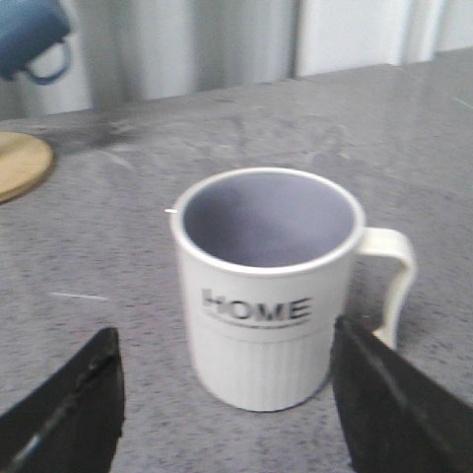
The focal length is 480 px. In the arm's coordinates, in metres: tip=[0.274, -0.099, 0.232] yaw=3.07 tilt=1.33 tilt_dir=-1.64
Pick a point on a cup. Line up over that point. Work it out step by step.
Cup: at (270, 238)
Where the gripper would land: below the picture
Error right in the picture ≈ 0.024 m
Error up in the picture ≈ 0.136 m
Picture right, in the arm's axes = (cos(yaw), sin(yaw)) = (cos(3.07), sin(3.07)) = (-0.997, 0.072)
Picture up, in the arm's axes = (-sin(yaw), cos(yaw)) = (-0.072, -0.997)
Move = error right * picture right + error up * picture up = 0.024 * (-0.997, 0.072) + 0.136 * (-0.072, -0.997) = (-0.034, -0.134) m
Goal = tip + move = (0.274, -0.099) + (-0.034, -0.134) = (0.240, -0.233) m
Length of the move = sqrt((-0.034)^2 + (-0.134)^2) = 0.138 m
Already lined up (within 0.02 m)? 0.138 >= 0.02, so no
